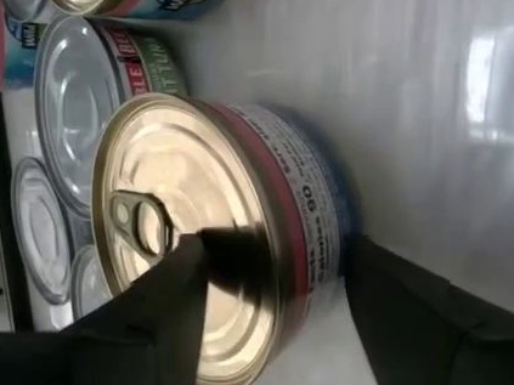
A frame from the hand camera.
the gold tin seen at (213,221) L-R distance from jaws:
left: 1.6 centimeters
